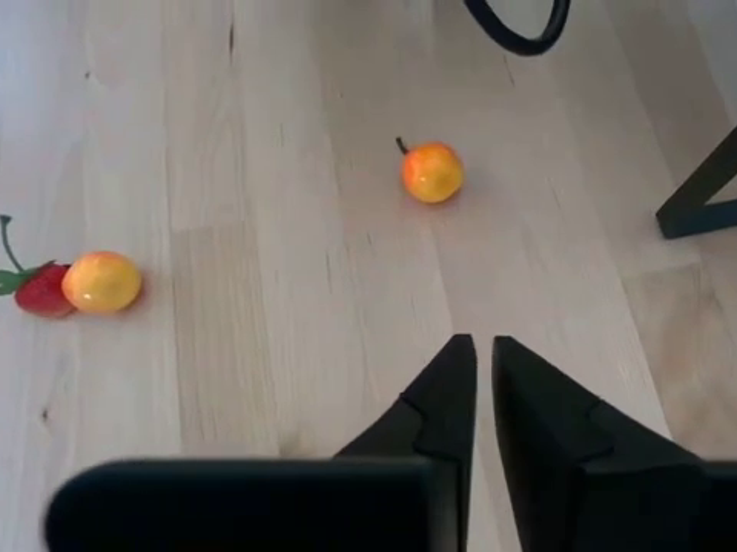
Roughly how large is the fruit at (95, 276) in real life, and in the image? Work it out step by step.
Real size ≈ 3.0 cm
Endpoints: (78, 259), (124, 305)
Size in the image = √((124 - 78)² + (305 - 259)²) = 65 px
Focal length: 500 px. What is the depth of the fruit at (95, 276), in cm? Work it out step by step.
Distance from the camera = focal length · real size / size in the image = 500 · 3.0 / 65 = 23.1 cm
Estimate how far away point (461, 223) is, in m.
0.27
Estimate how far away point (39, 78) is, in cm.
30.0
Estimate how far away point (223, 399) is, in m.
0.25
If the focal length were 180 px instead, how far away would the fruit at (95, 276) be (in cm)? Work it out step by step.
Distance from the camera = focal length · real size / size in the image = 180 · 3.0 / 65 = 8.3 cm
